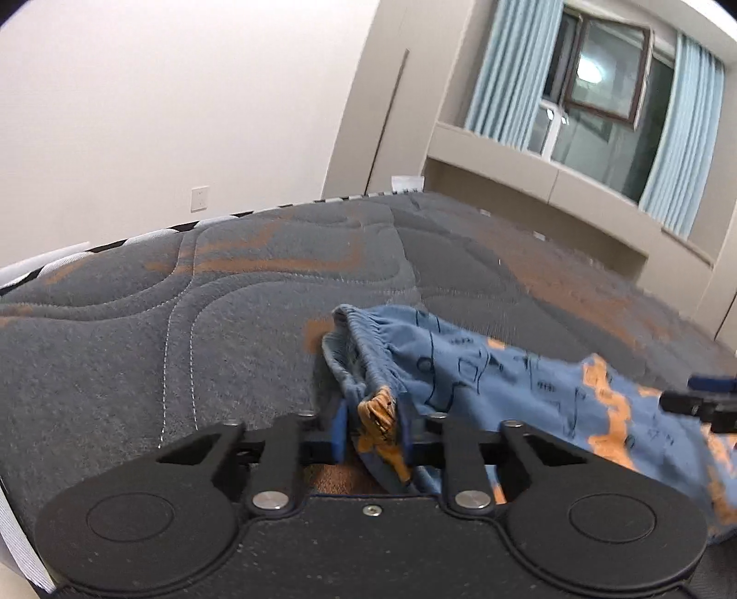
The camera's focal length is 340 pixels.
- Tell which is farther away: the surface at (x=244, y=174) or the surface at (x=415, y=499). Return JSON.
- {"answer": "surface at (x=244, y=174)"}
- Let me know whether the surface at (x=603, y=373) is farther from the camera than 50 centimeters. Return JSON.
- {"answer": false}
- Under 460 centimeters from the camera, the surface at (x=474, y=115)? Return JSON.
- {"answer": true}
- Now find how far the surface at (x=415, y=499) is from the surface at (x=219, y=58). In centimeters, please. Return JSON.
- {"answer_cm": 143.6}
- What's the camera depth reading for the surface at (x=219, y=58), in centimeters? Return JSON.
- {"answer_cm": 91.2}
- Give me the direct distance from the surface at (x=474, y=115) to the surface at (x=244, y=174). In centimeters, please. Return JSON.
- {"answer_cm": 147.0}
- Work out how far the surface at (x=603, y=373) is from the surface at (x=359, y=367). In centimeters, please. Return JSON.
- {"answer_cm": 25.4}
